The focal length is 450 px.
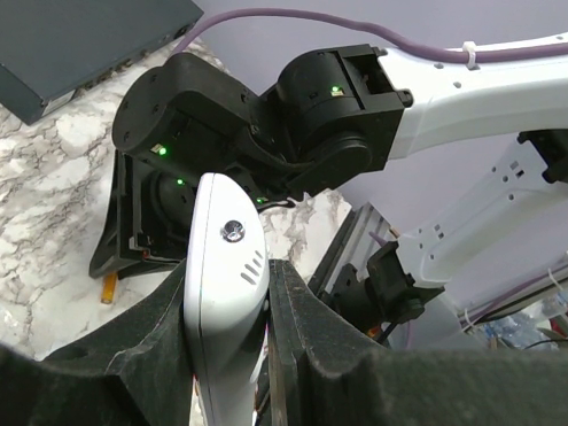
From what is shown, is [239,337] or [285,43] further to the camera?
[285,43]

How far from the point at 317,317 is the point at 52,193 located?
0.41 m

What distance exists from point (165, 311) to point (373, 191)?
808 mm

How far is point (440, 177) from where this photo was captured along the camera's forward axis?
825mm

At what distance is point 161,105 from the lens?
253 mm

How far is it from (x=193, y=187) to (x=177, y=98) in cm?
9.5

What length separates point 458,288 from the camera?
0.89 metres

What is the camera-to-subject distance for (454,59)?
0.992 ft

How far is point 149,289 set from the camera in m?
0.45

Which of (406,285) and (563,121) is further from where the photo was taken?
(406,285)

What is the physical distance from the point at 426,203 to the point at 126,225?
25.13 inches

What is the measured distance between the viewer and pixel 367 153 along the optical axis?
11.05 inches

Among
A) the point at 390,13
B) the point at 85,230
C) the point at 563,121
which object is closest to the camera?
the point at 563,121

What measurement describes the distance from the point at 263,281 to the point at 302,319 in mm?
19

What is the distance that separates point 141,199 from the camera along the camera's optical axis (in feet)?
1.15

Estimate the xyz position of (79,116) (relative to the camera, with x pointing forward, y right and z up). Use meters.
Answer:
(0.510, -0.239, 0.113)

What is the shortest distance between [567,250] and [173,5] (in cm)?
78.0

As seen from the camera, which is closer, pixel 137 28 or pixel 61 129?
pixel 61 129

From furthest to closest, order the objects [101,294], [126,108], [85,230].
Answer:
1. [85,230]
2. [101,294]
3. [126,108]

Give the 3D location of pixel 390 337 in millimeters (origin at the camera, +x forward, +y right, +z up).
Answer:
(687, 161, -187)

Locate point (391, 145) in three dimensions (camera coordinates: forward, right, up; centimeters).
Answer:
(30.0, 7.1, 4.4)

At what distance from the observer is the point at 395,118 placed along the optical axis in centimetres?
28.0

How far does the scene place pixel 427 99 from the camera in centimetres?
28.4
